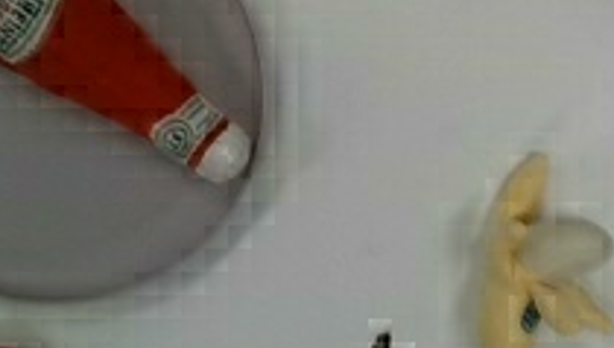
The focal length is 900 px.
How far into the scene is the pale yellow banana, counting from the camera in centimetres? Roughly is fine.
50cm
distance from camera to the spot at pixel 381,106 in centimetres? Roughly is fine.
54cm
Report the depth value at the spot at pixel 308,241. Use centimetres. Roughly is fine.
55cm
